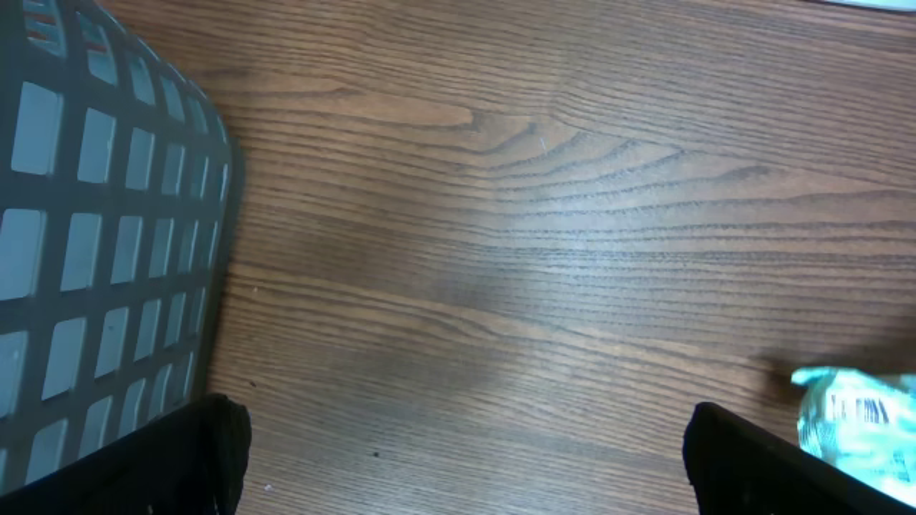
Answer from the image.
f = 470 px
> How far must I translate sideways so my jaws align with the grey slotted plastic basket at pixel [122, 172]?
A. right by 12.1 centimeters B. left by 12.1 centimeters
B
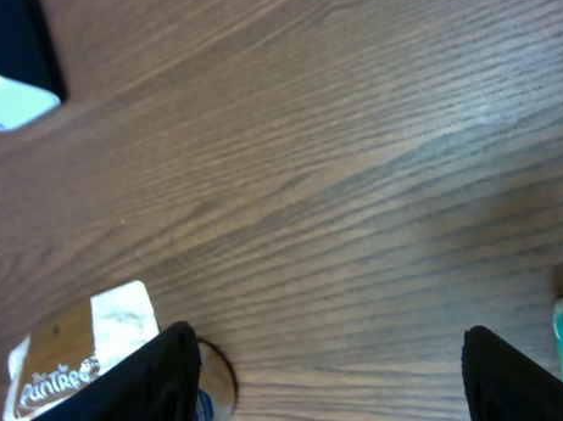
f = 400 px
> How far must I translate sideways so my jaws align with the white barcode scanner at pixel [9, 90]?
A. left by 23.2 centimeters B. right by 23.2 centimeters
A
